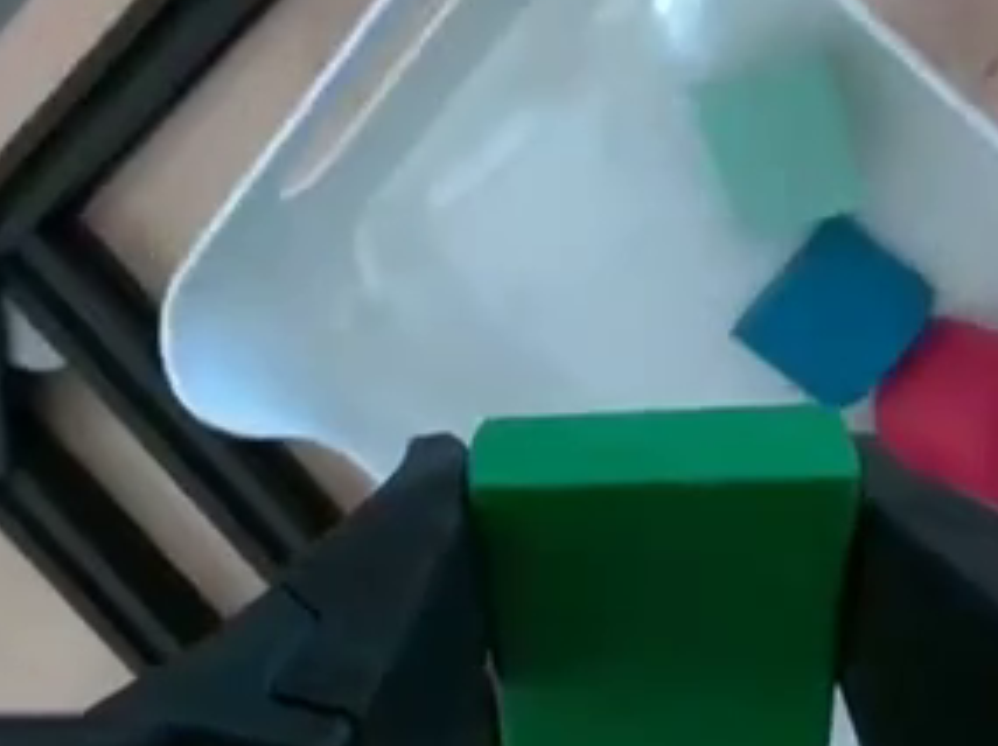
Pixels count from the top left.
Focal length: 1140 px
Suppose the photo is turned upside down. Does the green block at [660, 520] end up nearer the top than the blue block at [831, 323]?
Yes

Once the picture is given a quarter turn to the left, is the blue block at [831, 323] positioned higher or lower than the green block at [660, 520]?
Higher

If the green block at [660, 520] were knocked straight sideways toward the closer of the photo's left and right edges, which edge would it head for, right or left?
Right

Suppose a depth sensor's output is colored so far things are bright and near things are dark. Which of the green block at [660, 520] or the blue block at [831, 323] shows up darker?
The green block

Suppose the photo is turned upside down. Does the green block at [660, 520] end up nearer the top than the blue block at [831, 323]?
Yes

When rendering a z-buffer whose values increase with distance from the camera, which has the smaller value, the blue block at [831, 323] or the green block at [660, 520]?
The green block

